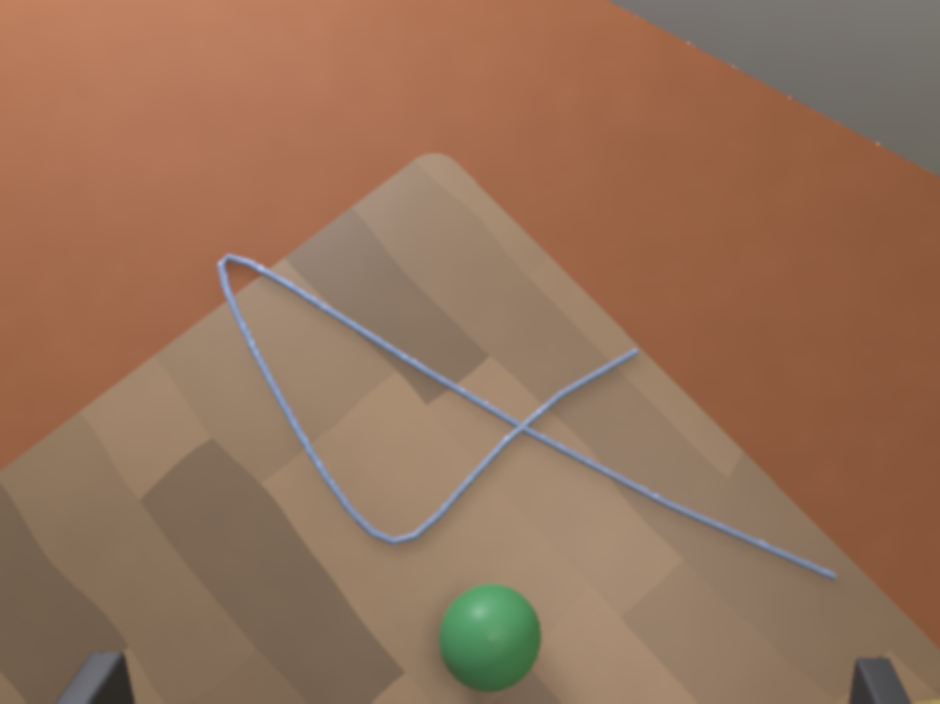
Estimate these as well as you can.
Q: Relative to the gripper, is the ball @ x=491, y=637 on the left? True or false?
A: true
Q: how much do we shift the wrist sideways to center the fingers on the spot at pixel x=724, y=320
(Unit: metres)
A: Estimate: 0.086 m to the right.
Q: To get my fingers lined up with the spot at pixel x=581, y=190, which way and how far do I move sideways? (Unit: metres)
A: Best guess: 0.018 m to the right.
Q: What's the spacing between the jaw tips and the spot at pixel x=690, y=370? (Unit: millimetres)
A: Looks like 285 mm.
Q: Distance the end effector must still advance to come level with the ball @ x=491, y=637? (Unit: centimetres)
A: I'd say 15.8 cm.
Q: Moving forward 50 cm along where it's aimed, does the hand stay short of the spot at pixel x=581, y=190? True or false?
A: false
